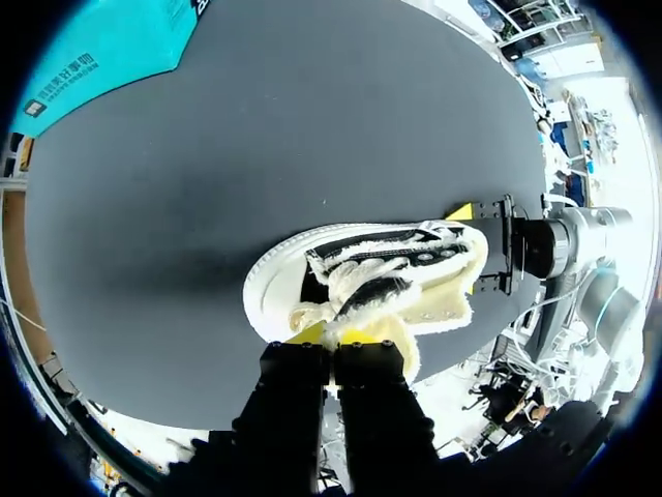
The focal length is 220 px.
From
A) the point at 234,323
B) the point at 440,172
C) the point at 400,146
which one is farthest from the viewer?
the point at 440,172

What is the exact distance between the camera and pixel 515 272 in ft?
0.728

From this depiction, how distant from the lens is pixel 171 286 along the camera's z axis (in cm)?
16.3

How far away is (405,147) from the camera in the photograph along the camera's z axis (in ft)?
0.728

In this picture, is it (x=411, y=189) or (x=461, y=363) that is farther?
(x=461, y=363)

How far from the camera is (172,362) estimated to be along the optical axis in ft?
0.544

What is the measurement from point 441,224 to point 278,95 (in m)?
0.213

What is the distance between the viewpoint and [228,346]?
18.6 cm

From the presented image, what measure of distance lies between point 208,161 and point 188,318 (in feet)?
0.493

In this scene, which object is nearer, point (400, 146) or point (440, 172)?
point (400, 146)

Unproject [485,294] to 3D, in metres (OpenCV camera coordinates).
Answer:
(0.267, 0.089, 0.309)

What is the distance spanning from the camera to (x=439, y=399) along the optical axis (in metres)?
1.566

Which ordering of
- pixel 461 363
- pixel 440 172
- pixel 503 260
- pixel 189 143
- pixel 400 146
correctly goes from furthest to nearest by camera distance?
pixel 461 363
pixel 503 260
pixel 440 172
pixel 400 146
pixel 189 143

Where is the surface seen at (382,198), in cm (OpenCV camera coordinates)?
(5.0, -4.7, 21.9)

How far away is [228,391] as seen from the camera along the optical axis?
0.189 m

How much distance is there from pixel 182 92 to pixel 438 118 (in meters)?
0.307

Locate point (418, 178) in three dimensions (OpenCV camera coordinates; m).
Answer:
(0.098, -0.075, 0.231)

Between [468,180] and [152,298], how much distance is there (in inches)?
16.16

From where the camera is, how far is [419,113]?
0.734ft

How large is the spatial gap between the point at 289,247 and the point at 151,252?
0.449 ft

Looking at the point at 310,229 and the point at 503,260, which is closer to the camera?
the point at 310,229

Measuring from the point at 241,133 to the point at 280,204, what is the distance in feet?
0.257

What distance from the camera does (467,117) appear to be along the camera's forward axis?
25.2cm
